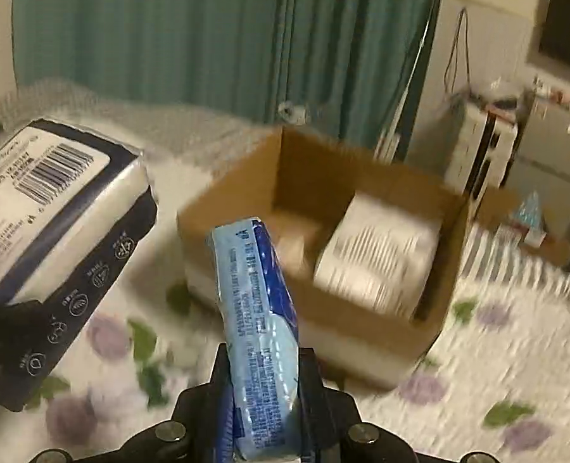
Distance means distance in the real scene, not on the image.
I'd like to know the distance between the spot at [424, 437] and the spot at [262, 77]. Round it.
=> ~222 cm
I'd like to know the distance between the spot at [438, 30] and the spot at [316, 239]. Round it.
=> ~187 cm
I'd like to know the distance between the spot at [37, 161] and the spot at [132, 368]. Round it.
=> ~24 cm
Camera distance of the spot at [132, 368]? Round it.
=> ~31 cm
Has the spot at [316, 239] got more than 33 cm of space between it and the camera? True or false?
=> true
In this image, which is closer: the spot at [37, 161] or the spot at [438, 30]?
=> the spot at [37, 161]
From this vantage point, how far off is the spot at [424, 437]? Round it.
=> ~29 cm
